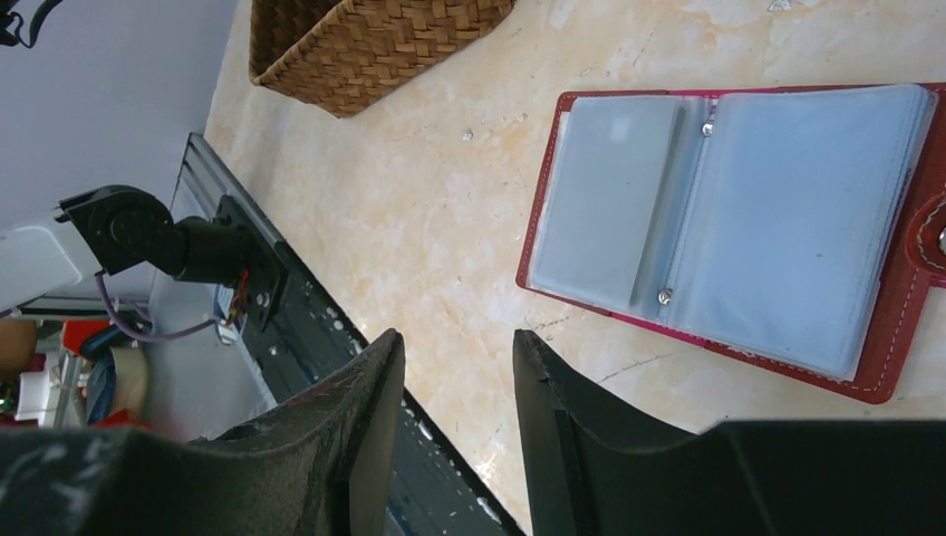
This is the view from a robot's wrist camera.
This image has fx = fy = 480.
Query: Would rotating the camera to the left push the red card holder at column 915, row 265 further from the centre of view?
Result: yes
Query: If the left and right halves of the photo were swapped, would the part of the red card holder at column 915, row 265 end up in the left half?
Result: yes
